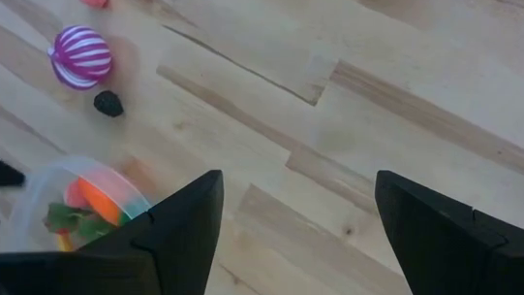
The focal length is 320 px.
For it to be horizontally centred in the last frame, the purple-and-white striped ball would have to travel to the right.
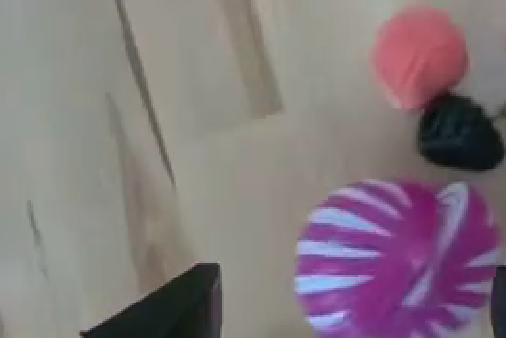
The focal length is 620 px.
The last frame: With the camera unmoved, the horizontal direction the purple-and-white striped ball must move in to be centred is left.
